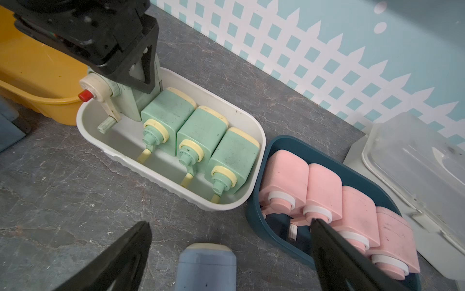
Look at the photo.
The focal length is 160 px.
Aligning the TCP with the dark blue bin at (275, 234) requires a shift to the right.
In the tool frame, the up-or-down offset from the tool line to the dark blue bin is 9 centimetres down.
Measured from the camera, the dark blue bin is 19 centimetres away.
